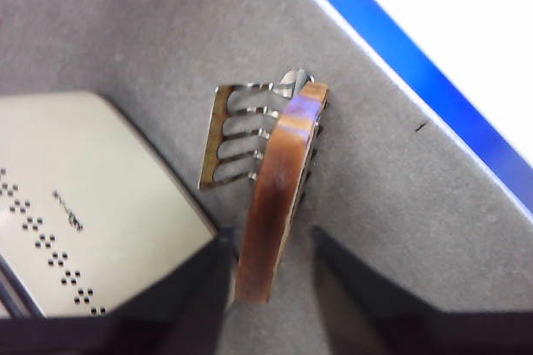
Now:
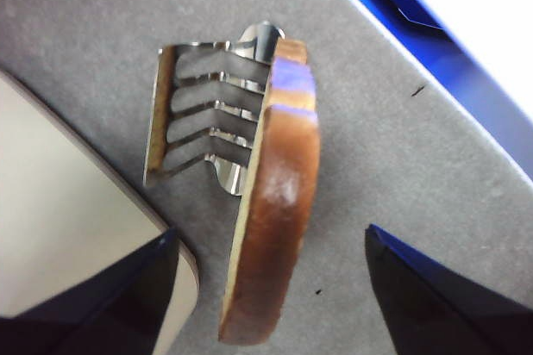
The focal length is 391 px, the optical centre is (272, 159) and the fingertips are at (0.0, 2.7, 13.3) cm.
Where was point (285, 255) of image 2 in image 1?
[274, 225]
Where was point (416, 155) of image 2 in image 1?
[420, 181]
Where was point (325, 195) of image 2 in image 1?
[344, 212]
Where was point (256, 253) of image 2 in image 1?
[256, 222]
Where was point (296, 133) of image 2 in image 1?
[289, 143]
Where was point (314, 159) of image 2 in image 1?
[299, 162]
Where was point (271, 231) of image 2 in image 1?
[266, 207]
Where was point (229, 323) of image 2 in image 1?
[240, 278]
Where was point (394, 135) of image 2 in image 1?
[401, 163]
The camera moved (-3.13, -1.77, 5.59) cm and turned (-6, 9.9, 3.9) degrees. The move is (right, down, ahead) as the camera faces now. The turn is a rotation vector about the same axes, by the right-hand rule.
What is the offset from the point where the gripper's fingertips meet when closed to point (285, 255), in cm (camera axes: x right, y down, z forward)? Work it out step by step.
In image 1: (274, 225)
Lens distortion: small
Without the rotation = (274, 225) rotated by (6, -9.9, -3.9) degrees = (209, 186)
Shift in x = 209 − 285 = -76 px
Pixels from centre = 209 − 272 = -63 px
Depth = (focal length × move right − pixels from centre × move ahead) ÷ shift = (391 × (-3.13) − (-63) × 5.59) ÷ (-76) = (-1223.83 − (-352.17)) ÷ (-76) = -871.66 ÷ (-76) = 11.5 cm
Right of the camera = (x − centre x) × depth ÷ focal length = (285 − 272) × 11.5 ÷ 391 = 0.4 cm
Down from the camera = (y − centre y) × depth ÷ focal length = (255 − 159) × 11.5 ÷ 391 = 2.8 cm
Offset = (right, down, depth) − fingertips = (0.4, 2.8, 11.5) − (0.0, 2.7, 13.3) = (0.4, 0.1, -1.8) cm
Would closing now pinch that exact spot? yes
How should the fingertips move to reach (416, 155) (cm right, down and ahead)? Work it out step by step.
In image 1: (420, 181)
Lens distortion: small
Without the rotation = (420, 181) rotated by (6, -9.9, -3.9) degrees = (347, 132)
Shift in x = 347 − 416 = -69 px
Pixels from centre = 347 − 272 = 75 px
Depth = (focal length × move right − pixels from centre × move ahead) ÷ shift = (391 × (-3.13) − 75 × 5.59) ÷ (-69) = (-1223.83 − 419.25) ÷ (-69) = -1643.08 ÷ (-69) = 23.8 cm
Right of the camera = (x − centre x) × depth ÷ focal length = (416 − 272) × 23.8 ÷ 391 = 8.8 cm
Down from the camera = (y − centre y) × depth ÷ focal length = (155 − 159) × 23.8 ÷ 391 = -0.2 cm
Offset = (right, down, depth) − fingertips = (8.8, -0.2, 23.8) − (0.0, 2.7, 13.3) = (8.8, -2.9, 10.5) cm
Would closing now pinch that exact spot? no
